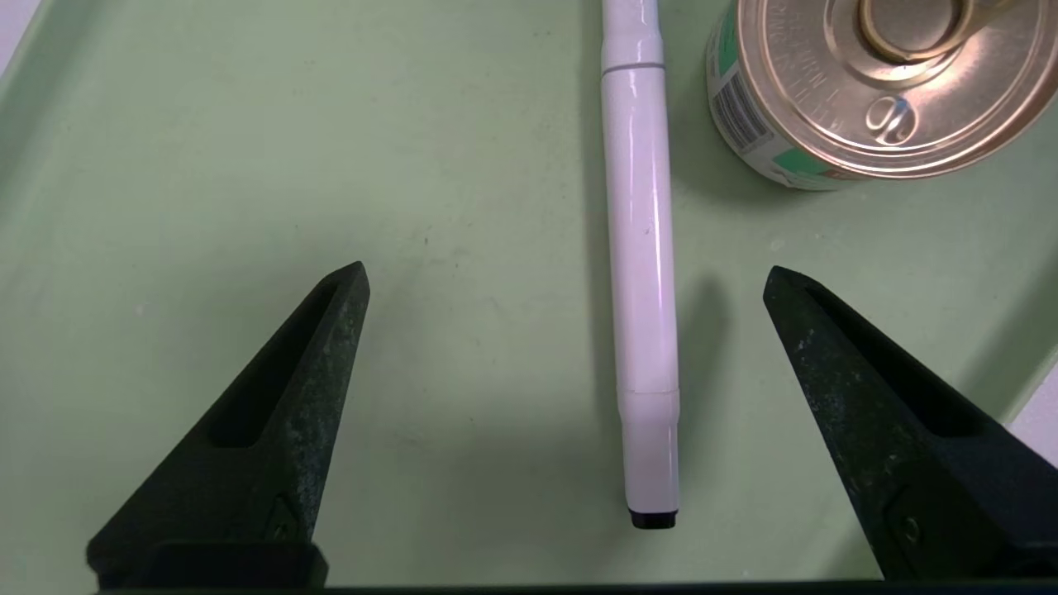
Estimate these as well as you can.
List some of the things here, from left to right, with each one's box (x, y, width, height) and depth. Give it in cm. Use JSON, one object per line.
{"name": "white marker pen", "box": [602, 0, 77, 529], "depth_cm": 13.0}
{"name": "metal tin can", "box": [706, 0, 352, 190], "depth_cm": 10.8}

